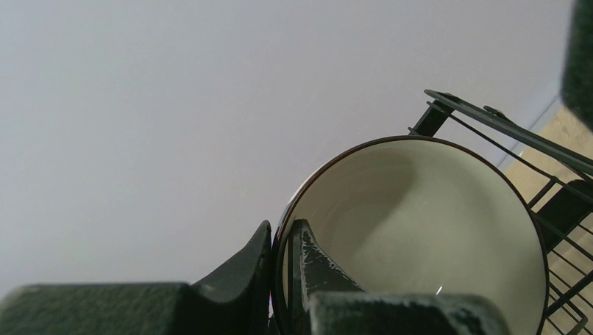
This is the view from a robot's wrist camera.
Seen from the camera, the point at column 265, row 34 lies at a depth of 39.0 centimeters.
The point at column 218, row 114 is at a depth of 42.6 centimeters.
The estimated depth of the point at column 299, row 134 from the camera is 44.2 centimeters.
The camera sees the point at column 250, row 101 at a depth of 42.1 centimeters.
The picture puts the point at column 403, row 281 at a depth of 14.7 centimeters.
The vector from the point at column 327, row 182 to the point at column 250, row 101 has a length of 31.5 centimeters.
Looking through the camera, the point at column 53, row 258 is about 50.0 centimeters away.
The actual distance between the point at column 299, row 134 and the point at column 403, row 281 is close to 31.5 centimeters.
